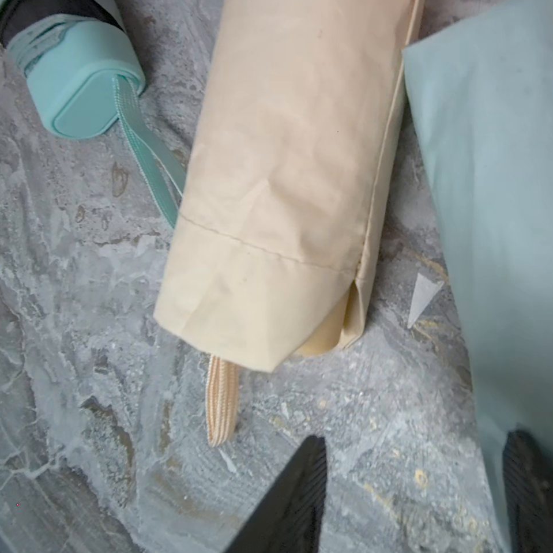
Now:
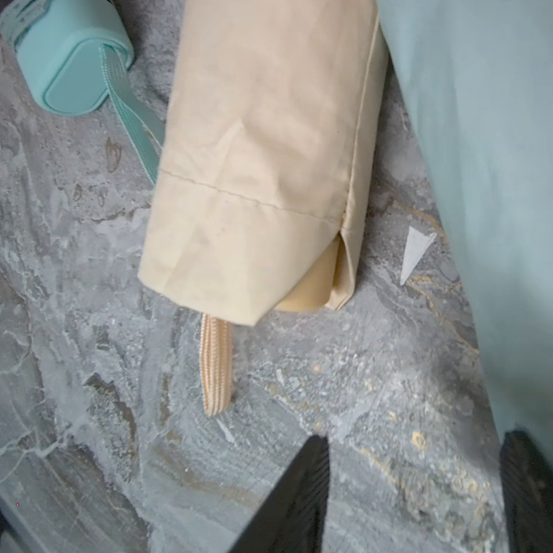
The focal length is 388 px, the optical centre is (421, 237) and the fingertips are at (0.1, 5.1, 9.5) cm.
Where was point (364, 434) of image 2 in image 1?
[368, 470]
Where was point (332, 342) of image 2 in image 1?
[338, 379]
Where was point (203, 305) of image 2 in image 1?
[221, 351]
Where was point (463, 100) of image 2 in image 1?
[480, 175]
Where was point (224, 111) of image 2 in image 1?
[250, 168]
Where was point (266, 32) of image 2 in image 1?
[294, 97]
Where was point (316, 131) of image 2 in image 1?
[338, 190]
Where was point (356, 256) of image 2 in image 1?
[366, 300]
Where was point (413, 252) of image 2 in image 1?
[420, 298]
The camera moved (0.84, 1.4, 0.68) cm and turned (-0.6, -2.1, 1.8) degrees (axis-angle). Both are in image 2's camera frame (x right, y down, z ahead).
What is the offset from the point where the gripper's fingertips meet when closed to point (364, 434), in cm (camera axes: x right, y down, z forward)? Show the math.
Match in image 1: (368, 470)
Lens distortion: small, but non-square pixels can throw off triangulation
Estimated depth ≈ 13.9 cm
Right of the camera ≈ -2.0 cm
Down from the camera ≈ 6.6 cm
Offset = (right, down, depth) − fingertips = (-2.0, 6.6, 13.9) − (0.1, 5.1, 9.5) = (-2.1, 1.5, 4.4) cm
Between the fingers? no
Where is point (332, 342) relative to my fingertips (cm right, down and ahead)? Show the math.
Match in image 1: (338, 379)
Lens distortion: small, but non-square pixels can throw off triangulation
Estimated depth ≈ 14.5 cm
Right of the camera ≈ -3.3 cm
Down from the camera ≈ 3.7 cm
Offset = (right, down, depth) − fingertips = (-3.3, 3.7, 14.5) − (0.1, 5.1, 9.5) = (-3.4, -1.4, 5.0) cm
Between the fingers? no
